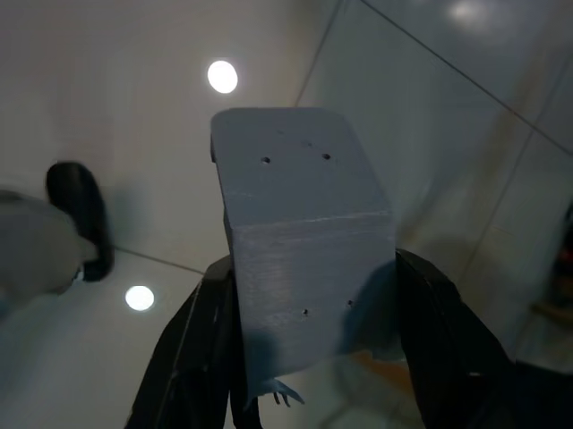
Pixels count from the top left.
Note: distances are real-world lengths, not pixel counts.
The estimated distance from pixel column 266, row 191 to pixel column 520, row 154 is 986 mm.
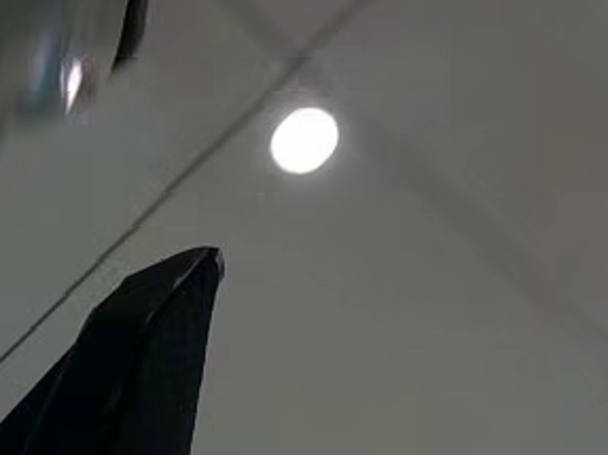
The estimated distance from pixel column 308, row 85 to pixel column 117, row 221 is 173 mm.
